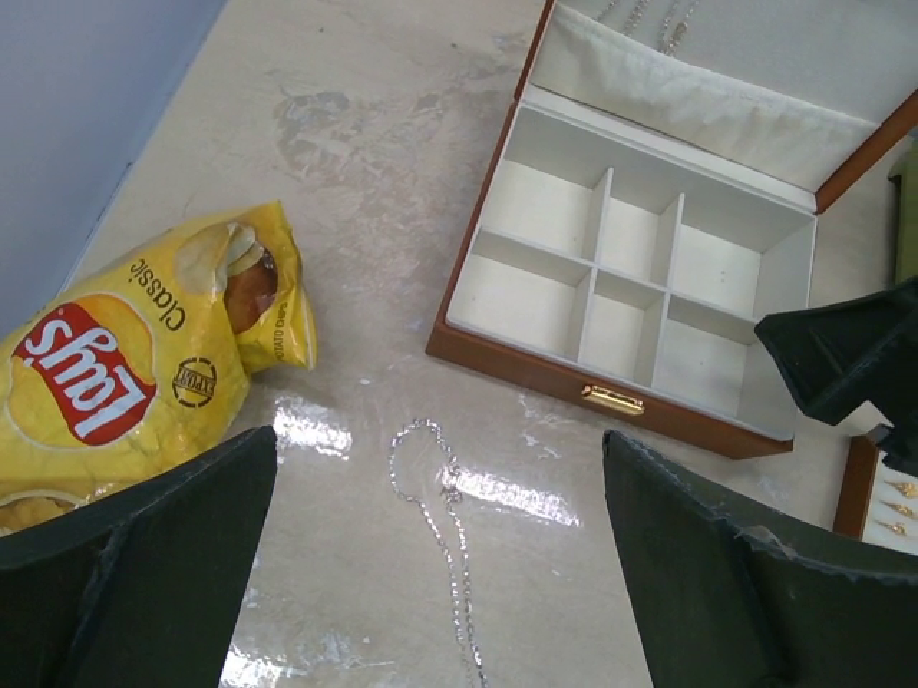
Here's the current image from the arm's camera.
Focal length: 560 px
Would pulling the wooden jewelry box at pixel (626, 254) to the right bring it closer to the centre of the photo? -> no
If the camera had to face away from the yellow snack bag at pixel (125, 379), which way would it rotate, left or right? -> right
